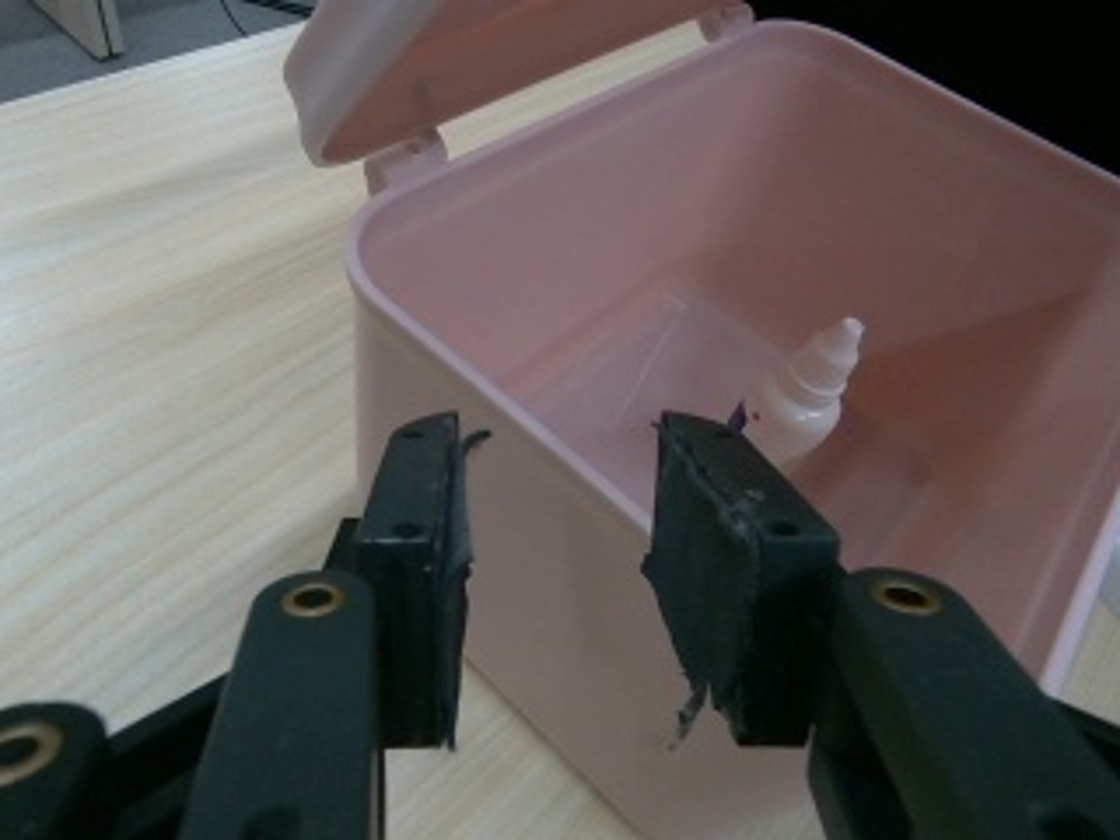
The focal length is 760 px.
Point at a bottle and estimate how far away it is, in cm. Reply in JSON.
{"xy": [785, 414], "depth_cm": 25.4}
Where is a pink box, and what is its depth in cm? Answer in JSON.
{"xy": [600, 267], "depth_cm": 28.9}
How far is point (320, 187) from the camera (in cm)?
37.1
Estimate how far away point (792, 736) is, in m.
0.08
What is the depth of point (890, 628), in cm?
6.4
